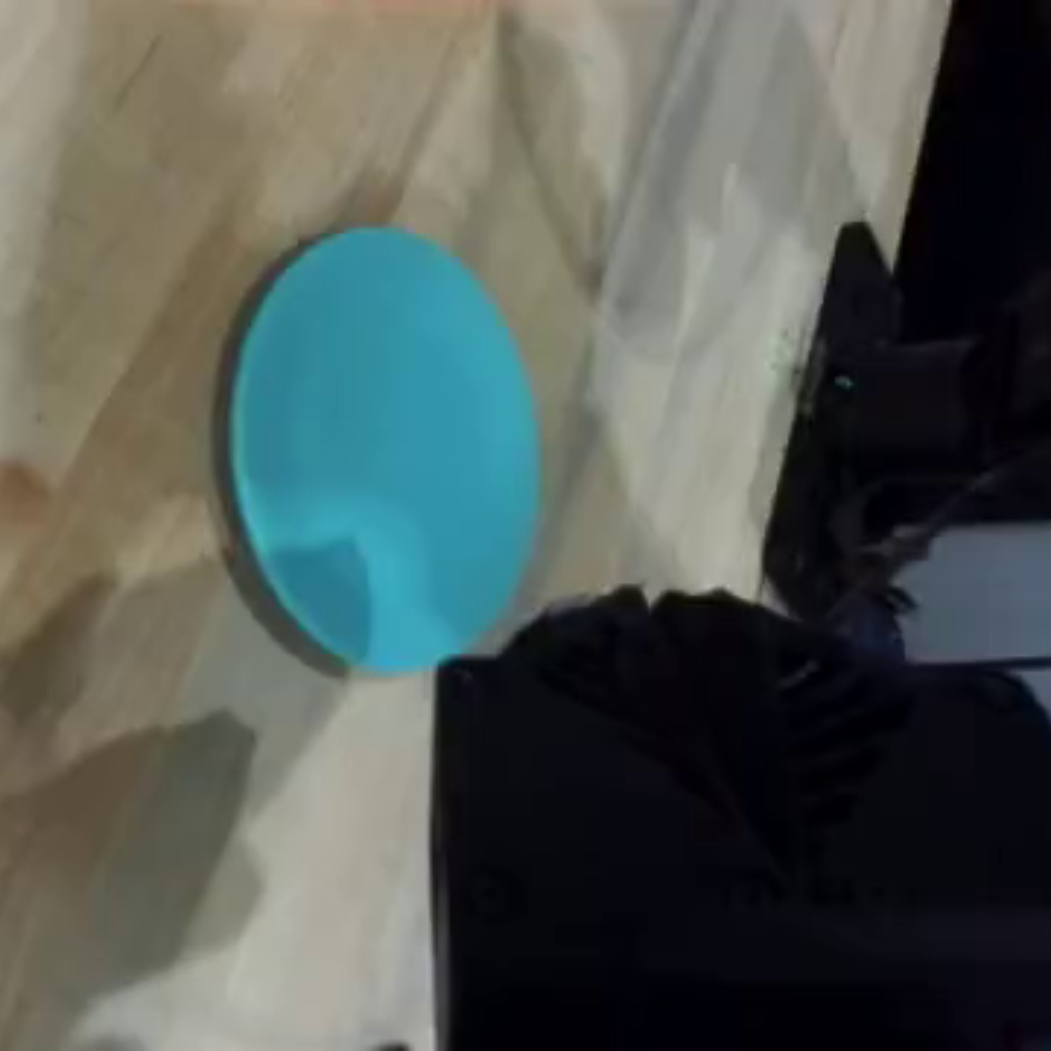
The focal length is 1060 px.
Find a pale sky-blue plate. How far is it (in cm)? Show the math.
Pixel: (386, 421)
Edges: (350, 231), (417, 667)
Span in the image = √((417 - 350)² + (667 - 231)²) = 441 px
True span ≈ 11.2 cm
Distance = focal length · true span / span in the image = 1060 · 11.2 / 441 = 26.9 cm
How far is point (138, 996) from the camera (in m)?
0.223
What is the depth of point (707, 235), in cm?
42.1
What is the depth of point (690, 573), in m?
0.407
